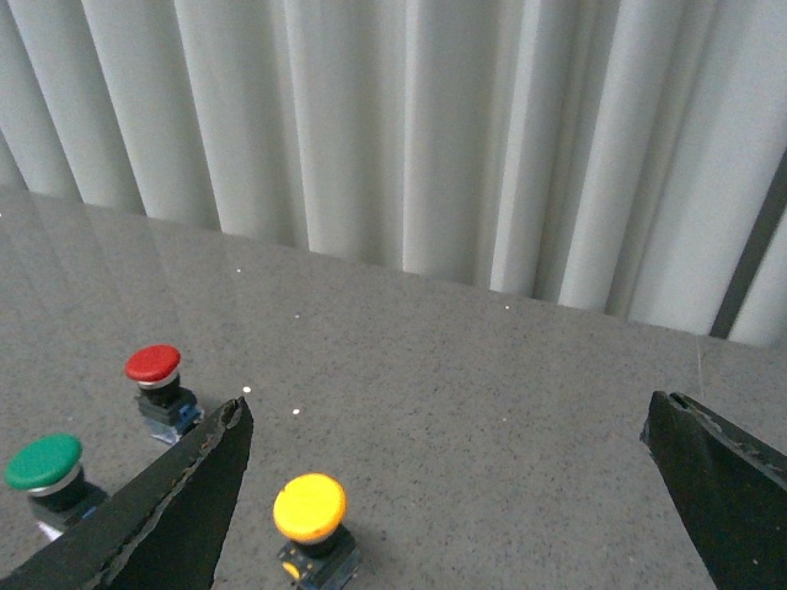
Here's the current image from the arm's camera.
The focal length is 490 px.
Query: If this photo were flipped horizontally, left to right, would the yellow button at pixel column 310, row 518 be on the left or right side of the red button at pixel column 155, row 385?
Result: left
Query: If the robot pushed the red button at pixel column 155, row 385 sideways toward the yellow button at pixel column 310, row 518, would it push to the left or right, as seen by the camera?
Result: right
Query: If you cropped rows off the top of the photo one at a time, which of the yellow button at pixel column 310, row 518 or the red button at pixel column 155, row 385 would disappear first?
Result: the red button
